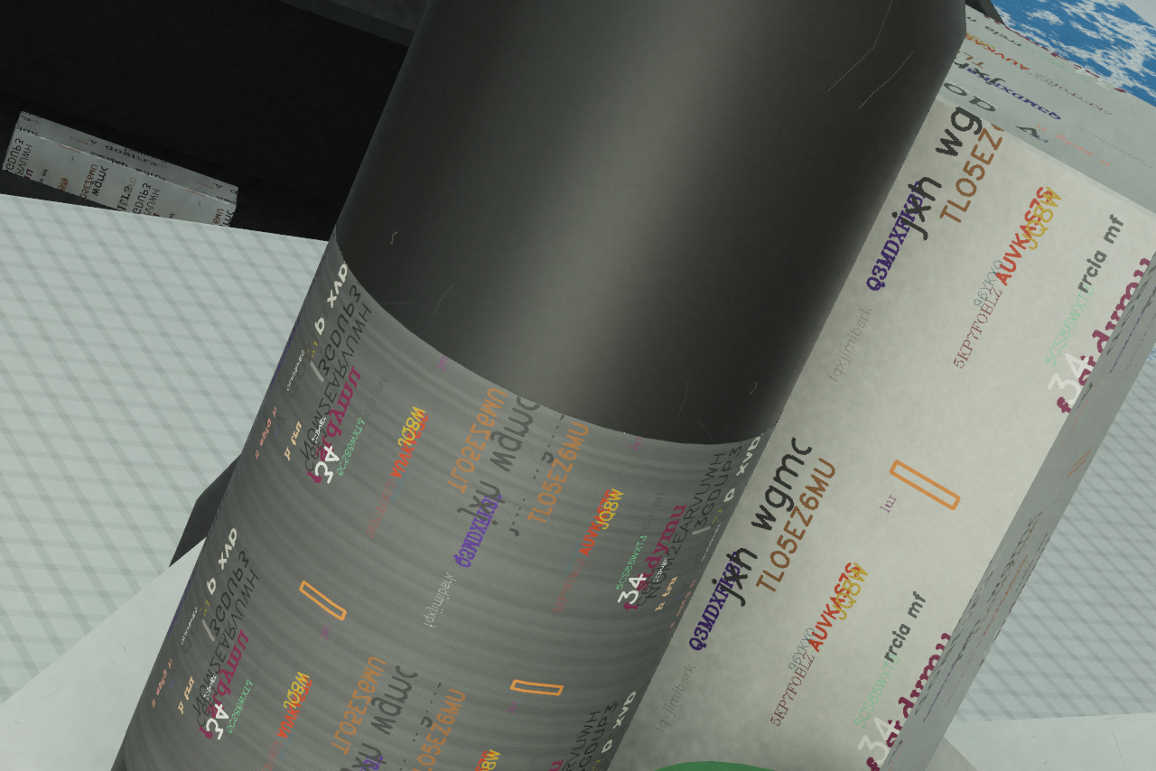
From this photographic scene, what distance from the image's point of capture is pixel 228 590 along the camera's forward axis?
0.574 meters

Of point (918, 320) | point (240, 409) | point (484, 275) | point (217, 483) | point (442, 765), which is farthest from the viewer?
point (240, 409)

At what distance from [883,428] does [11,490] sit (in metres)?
0.748

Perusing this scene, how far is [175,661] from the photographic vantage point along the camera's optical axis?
58.8 cm

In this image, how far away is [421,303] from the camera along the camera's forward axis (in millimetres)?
536

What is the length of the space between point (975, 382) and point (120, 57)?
7.218ft

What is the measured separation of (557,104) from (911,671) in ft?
0.537

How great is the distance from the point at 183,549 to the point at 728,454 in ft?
1.728

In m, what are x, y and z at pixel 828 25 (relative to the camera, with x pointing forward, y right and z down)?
(0.508, 0.040, -0.058)

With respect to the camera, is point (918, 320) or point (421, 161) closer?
point (421, 161)

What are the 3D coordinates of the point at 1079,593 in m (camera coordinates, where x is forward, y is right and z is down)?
(1.653, 0.263, 0.109)

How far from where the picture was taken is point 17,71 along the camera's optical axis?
2.732m

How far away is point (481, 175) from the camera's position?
1.726ft

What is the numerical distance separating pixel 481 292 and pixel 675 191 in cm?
3.8

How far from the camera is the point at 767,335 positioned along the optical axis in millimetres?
540

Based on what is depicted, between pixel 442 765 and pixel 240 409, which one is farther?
pixel 240 409

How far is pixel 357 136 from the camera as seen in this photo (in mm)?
2787

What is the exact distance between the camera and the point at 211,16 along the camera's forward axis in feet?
8.940

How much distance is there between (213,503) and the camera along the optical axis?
1046 millimetres

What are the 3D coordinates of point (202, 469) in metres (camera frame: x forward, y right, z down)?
(1.385, -0.165, 0.037)

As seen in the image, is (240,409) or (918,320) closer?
(918,320)

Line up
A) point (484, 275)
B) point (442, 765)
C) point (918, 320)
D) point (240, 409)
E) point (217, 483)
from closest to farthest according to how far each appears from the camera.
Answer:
1. point (484, 275)
2. point (442, 765)
3. point (918, 320)
4. point (217, 483)
5. point (240, 409)

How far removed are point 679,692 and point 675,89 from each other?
0.574ft
